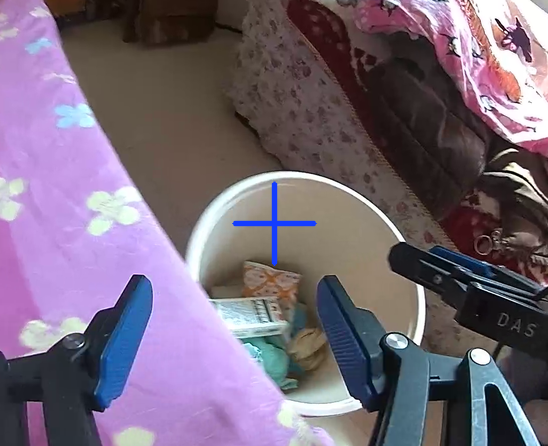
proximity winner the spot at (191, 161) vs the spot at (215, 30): the spot at (191, 161)
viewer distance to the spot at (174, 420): 12.0cm
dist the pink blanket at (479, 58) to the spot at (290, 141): 51.5cm
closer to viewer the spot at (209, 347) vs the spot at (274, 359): the spot at (209, 347)
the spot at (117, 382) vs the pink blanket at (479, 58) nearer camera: the spot at (117, 382)
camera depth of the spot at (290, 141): 78.5cm
